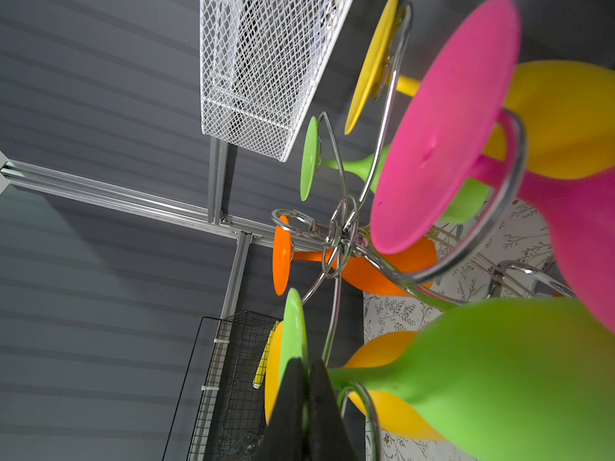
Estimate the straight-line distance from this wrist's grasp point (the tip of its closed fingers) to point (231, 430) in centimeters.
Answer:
59.4

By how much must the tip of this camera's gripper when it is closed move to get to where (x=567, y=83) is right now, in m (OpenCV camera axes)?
(0.146, -0.125, 0.047)

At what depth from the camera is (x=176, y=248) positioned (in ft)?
2.212

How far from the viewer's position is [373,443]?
102 millimetres

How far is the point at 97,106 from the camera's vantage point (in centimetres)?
44.7

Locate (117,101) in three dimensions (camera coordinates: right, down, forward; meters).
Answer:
(-0.324, -0.206, 0.435)

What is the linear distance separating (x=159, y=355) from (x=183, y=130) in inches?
17.85

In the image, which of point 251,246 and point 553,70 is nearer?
point 553,70

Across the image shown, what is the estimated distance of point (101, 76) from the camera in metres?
0.396

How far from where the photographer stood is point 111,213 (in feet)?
2.144

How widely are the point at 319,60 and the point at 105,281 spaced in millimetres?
651

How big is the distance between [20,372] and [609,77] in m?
0.855

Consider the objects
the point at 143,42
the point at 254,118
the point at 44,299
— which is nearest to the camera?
the point at 254,118

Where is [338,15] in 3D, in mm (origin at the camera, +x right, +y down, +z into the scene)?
(23, -150, 190)

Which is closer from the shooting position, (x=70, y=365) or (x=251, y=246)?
(x=70, y=365)

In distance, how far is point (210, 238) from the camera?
0.718 m

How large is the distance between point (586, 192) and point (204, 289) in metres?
0.693

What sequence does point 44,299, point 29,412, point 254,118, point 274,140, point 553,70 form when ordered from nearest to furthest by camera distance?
point 553,70
point 254,118
point 274,140
point 29,412
point 44,299

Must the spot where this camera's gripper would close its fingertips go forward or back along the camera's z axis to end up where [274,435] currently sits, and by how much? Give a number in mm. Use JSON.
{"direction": "back", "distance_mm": 34}

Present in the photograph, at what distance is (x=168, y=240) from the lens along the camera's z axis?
67.6cm

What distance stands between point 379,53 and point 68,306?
0.729 m

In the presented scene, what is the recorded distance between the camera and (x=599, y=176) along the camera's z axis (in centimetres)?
8.2

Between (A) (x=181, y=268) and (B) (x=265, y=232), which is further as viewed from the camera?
(B) (x=265, y=232)

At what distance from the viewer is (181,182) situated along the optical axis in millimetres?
618

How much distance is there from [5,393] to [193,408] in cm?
32.8

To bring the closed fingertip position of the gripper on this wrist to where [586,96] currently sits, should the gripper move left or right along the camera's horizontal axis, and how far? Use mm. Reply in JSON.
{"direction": "right", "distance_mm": 153}

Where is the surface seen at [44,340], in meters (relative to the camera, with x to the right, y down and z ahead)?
(-0.526, 0.206, 0.519)
